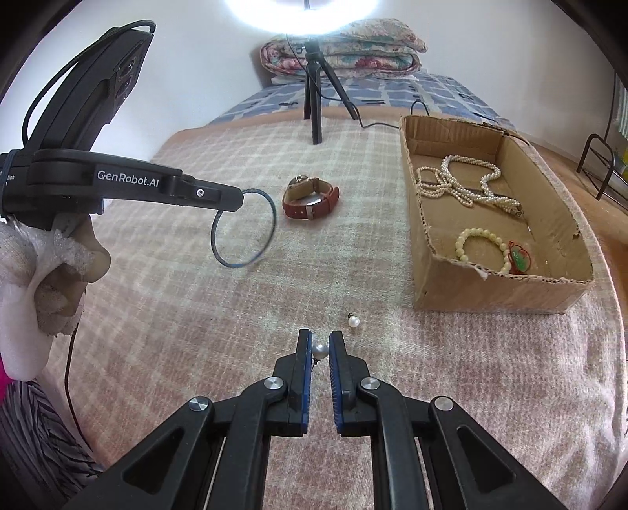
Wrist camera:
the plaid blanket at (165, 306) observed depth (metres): 0.21
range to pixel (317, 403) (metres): 0.15
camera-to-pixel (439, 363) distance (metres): 0.15
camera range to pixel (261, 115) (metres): 0.52
